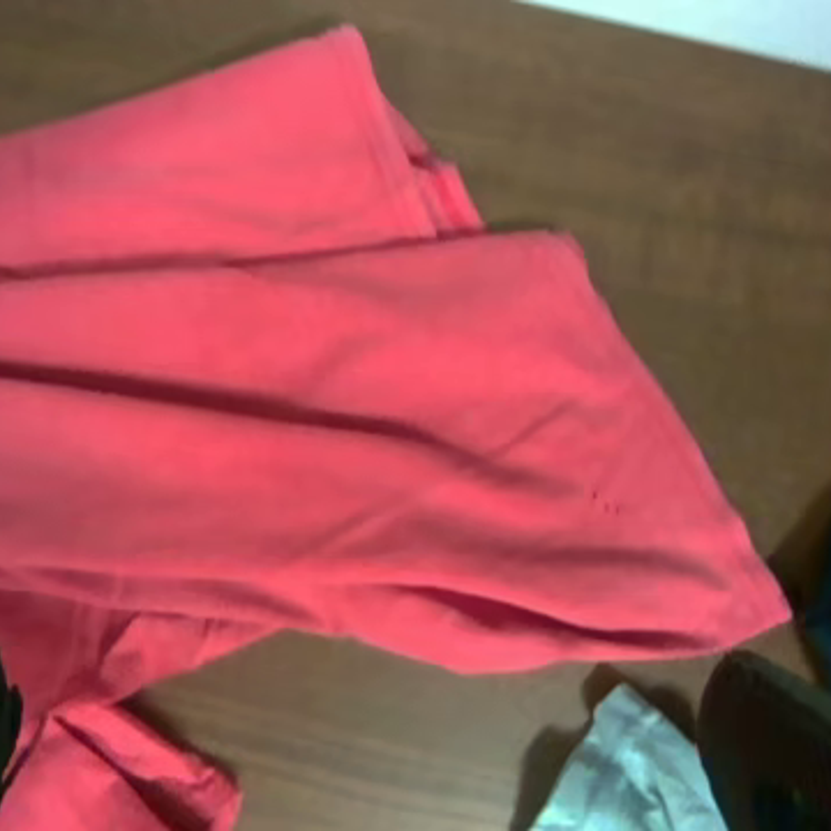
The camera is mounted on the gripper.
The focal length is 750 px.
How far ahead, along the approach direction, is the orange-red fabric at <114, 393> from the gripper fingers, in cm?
roughly 26.5cm

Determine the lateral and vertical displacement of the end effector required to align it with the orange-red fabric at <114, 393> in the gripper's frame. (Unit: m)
0.120m to the left, then 0.072m down

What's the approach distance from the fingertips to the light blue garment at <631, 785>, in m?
roughly 0.161m

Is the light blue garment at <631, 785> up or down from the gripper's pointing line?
down

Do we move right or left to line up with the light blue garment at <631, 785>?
right

